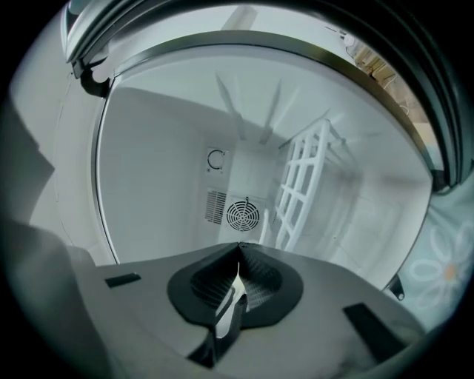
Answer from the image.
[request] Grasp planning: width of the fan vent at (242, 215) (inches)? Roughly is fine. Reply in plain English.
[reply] Side to side, the width of the fan vent at (242, 215) is about 3in.
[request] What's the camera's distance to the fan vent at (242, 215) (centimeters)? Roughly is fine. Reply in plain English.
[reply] The distance between the lens and the fan vent at (242, 215) is 26cm.
